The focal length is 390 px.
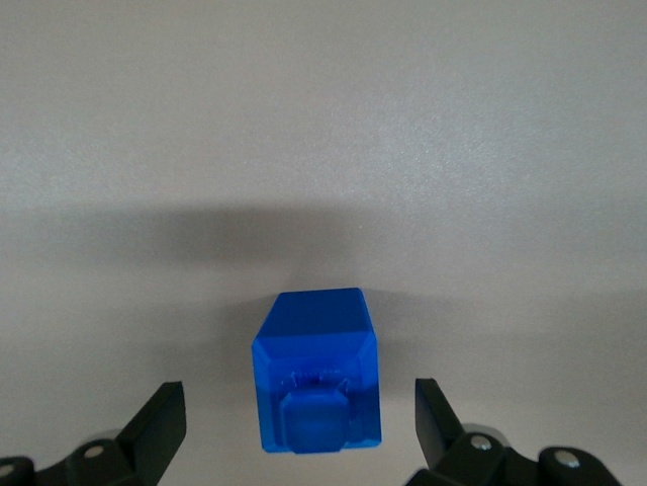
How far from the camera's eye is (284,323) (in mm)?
164

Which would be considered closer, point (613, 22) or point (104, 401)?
point (613, 22)

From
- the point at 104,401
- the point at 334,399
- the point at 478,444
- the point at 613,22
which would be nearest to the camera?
the point at 478,444

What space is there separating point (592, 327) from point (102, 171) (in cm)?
27.0

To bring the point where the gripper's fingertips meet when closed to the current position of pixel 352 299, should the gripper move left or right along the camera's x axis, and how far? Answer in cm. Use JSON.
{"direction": "right", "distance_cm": 2.1}

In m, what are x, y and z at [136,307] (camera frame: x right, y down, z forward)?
(-0.102, 0.034, 0.207)

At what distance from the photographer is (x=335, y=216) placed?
20.0 cm

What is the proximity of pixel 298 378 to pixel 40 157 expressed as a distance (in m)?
0.175

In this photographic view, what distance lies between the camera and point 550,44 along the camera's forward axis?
0.190 m

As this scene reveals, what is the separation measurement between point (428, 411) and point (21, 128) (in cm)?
23.0

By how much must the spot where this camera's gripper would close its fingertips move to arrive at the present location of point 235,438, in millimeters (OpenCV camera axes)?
(-42, 55, 60)

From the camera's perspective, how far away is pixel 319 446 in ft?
0.451

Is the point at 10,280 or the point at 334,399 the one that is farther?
the point at 10,280

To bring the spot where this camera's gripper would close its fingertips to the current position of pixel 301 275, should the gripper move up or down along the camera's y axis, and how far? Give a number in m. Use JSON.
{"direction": "up", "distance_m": 0.036}

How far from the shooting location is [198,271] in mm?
204

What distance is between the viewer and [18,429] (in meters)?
0.215

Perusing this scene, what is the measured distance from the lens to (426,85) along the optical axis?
19.3 cm

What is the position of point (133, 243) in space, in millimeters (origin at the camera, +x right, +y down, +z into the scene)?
(-101, 0, 203)

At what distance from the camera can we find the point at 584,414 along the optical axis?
21.2 centimetres

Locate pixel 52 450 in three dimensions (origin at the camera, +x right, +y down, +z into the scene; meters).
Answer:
(-0.155, 0.116, 0.217)

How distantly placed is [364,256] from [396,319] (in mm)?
38

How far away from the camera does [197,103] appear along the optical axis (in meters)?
0.194

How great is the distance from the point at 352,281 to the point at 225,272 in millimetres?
66

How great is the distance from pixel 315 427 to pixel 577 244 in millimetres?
162

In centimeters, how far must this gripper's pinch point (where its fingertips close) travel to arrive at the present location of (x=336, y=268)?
6.5

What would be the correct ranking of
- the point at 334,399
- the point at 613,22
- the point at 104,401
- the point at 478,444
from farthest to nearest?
the point at 104,401, the point at 613,22, the point at 334,399, the point at 478,444
